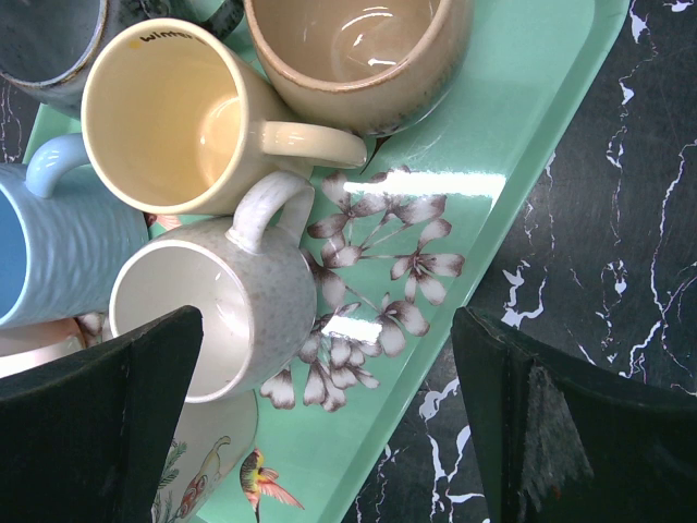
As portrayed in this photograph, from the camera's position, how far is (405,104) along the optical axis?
18.4 cm

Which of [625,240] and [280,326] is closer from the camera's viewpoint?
[280,326]

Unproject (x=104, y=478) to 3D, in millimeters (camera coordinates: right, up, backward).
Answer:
(-50, -44, -87)

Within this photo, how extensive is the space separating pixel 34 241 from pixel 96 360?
167 millimetres

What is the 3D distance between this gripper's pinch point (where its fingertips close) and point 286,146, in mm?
78

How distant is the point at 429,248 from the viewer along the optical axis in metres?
0.256

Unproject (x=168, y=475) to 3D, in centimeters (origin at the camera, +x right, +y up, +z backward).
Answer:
(-8.3, -9.6, -19.5)

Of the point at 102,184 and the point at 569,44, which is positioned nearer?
the point at 569,44

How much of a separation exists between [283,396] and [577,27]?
0.278 meters

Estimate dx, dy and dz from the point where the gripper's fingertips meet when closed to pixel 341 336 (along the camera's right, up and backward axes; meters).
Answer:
(0.003, -0.028, -0.125)

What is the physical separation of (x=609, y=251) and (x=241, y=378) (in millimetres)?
209

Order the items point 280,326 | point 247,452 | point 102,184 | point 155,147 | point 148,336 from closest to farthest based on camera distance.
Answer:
point 148,336
point 280,326
point 155,147
point 102,184
point 247,452

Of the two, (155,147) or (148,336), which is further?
(155,147)

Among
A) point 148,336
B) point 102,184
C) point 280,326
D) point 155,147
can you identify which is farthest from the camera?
point 102,184

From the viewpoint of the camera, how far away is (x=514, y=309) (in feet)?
0.831

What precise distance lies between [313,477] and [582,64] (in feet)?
0.978

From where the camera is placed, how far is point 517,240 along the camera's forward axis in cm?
24.8

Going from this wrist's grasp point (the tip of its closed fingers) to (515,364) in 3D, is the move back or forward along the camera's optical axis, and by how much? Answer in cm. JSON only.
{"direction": "back", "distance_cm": 5.2}

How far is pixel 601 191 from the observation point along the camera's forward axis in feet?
0.774

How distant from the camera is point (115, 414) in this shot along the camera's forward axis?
91mm

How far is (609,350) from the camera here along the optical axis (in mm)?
244

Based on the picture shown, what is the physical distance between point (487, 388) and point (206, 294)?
0.645 ft

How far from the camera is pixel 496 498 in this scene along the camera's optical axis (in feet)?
0.358

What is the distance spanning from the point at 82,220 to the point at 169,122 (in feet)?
0.247

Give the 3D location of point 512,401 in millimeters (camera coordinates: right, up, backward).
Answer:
(38, -31, -99)

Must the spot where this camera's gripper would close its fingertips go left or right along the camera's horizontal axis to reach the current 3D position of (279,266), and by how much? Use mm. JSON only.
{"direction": "left", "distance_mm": 27}

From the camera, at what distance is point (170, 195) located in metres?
0.223
